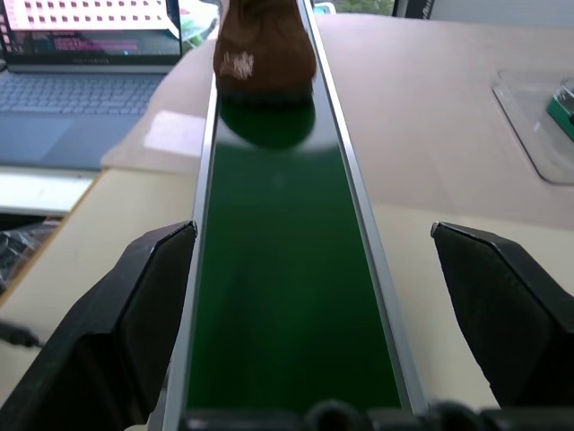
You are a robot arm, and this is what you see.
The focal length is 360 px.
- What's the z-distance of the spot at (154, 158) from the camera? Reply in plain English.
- The distance between the lens and the spot at (154, 158) is 13.3 inches.
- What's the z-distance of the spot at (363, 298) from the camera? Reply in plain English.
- The distance between the lens and the spot at (363, 298) is 5.0 inches.
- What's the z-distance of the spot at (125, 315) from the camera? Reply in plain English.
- The distance between the lens and the spot at (125, 315) is 2.4 inches.
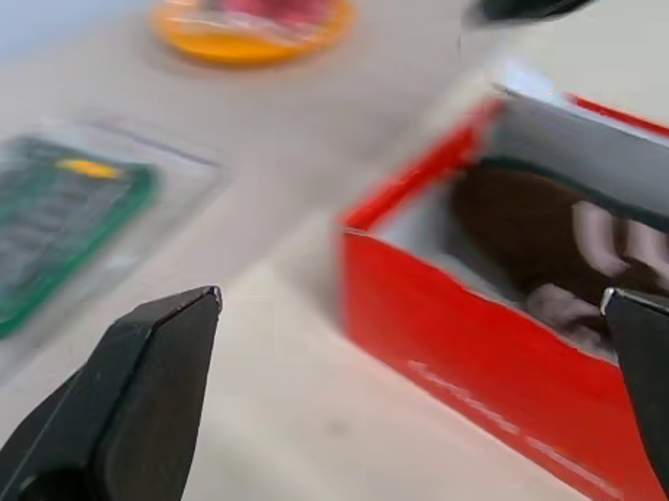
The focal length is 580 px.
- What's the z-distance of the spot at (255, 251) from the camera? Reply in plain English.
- The distance between the lens and the spot at (255, 251) is 13.9 inches.
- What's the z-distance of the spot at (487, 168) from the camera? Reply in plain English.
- The distance between the lens and the spot at (487, 168) is 11.7 inches.
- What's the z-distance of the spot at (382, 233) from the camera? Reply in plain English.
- The distance between the lens and the spot at (382, 233) is 11.3 inches.
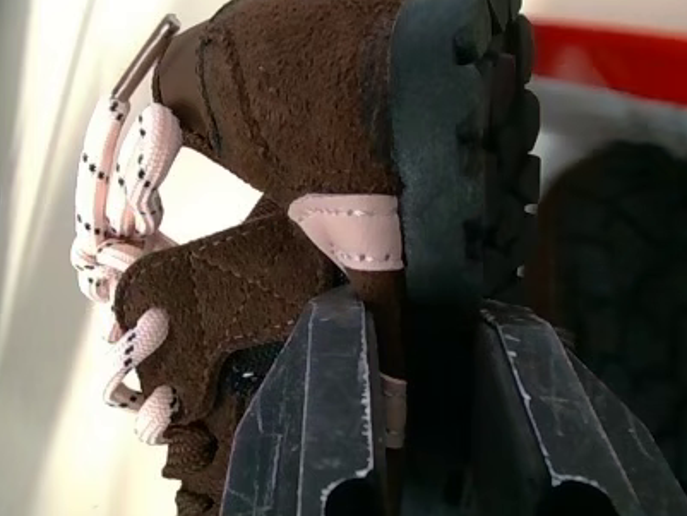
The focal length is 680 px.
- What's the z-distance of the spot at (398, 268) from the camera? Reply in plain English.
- The distance between the lens and the spot at (398, 268) is 3.7 inches.
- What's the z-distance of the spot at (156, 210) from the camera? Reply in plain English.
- The distance between the lens and the spot at (156, 210) is 5.2 inches.
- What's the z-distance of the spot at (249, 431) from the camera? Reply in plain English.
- The distance between the lens and the spot at (249, 431) is 2.7 inches.
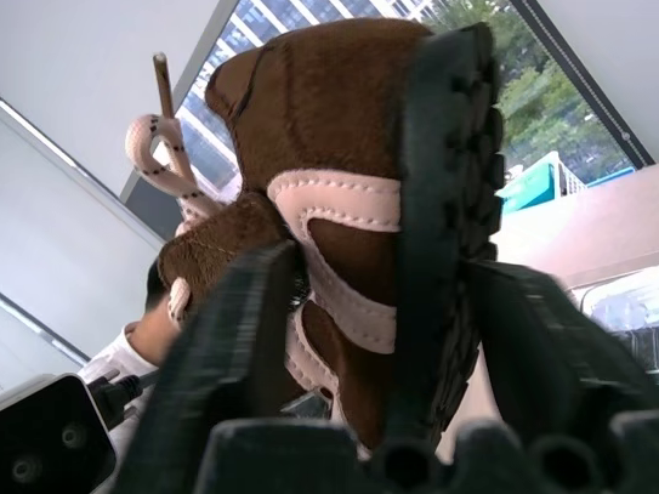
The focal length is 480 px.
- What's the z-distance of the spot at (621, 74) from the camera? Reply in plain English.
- The distance between the lens and the spot at (621, 74) is 29.7 inches.
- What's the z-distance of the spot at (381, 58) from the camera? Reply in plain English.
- The distance between the lens and the spot at (381, 58) is 3.8 inches.
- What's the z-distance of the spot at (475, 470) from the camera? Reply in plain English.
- The distance between the lens and the spot at (475, 470) is 2.1 inches.
